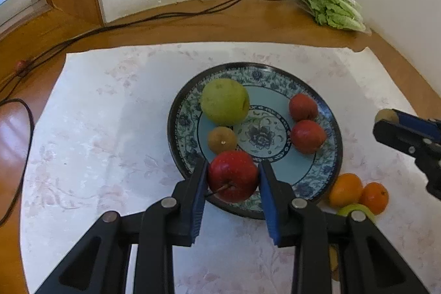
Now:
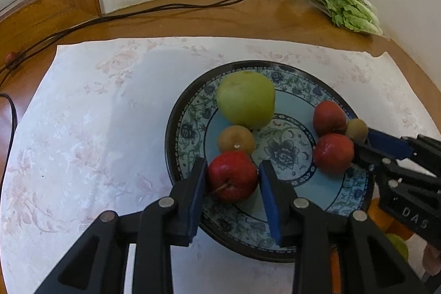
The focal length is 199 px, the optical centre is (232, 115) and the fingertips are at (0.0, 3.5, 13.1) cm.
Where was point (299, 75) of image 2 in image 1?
[277, 72]
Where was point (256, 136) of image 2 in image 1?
[238, 124]
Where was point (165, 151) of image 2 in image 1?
[167, 137]
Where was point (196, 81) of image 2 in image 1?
[190, 82]
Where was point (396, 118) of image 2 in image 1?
[372, 108]
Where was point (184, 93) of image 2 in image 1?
[180, 91]
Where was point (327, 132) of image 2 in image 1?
[300, 119]
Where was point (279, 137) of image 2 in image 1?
[257, 124]
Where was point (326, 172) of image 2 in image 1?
[299, 152]
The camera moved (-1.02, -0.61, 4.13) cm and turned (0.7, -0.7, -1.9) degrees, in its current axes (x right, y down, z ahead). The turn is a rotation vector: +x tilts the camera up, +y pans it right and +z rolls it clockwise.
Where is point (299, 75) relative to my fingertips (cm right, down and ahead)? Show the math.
In image 1: (277, 72)
Lens distortion: too large to triangulate
Depth by eye ≈ 19.3 cm
Right of the camera ≈ 6.9 cm
Down from the camera ≈ -4.2 cm
From the fingertips = (right, down, depth) - fingertips = (6.9, -4.2, 19.3) - (0.0, 3.5, 13.1) = (6.9, -7.7, 6.2) cm
Between the fingers? no
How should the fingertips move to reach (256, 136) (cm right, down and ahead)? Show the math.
In image 1: (238, 124)
Lens distortion: small
With the camera's turn undone = (238, 124) rotated by (-0.7, 0.7, 1.9) degrees = (240, 127)
Disparity in x = 240 - 256 = -16 px
Pixels from centre = 240 - 232 = 8 px
Depth = (focal length * move right - pixels from centre * move ahead) / disparity = (199 * (-1.02) - 8 * 4.13) / (-16) = (-202.98 - 33.04) / (-16) = -236.02 / (-16) = 14.8 cm
Right of the camera = (x - centre x) * depth / focal length = (256 - 232) * 14.8 / 199 = 1.8 cm
Down from the camera = (y - centre y) * depth / focal length = (136 - 115) * 14.8 / 199 = 1.6 cm
From the fingertips = (right, down, depth) - fingertips = (1.8, 1.6, 14.8) - (0.0, 3.5, 13.1) = (1.8, -1.9, 1.7) cm
Between the fingers? no
